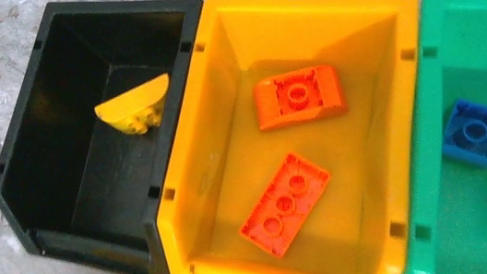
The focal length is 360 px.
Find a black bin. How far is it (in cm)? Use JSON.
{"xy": [77, 183], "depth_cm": 29.9}
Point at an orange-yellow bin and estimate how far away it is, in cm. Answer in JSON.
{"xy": [252, 40], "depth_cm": 23.9}
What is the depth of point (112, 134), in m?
0.305
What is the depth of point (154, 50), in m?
0.280
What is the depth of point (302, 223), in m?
0.246
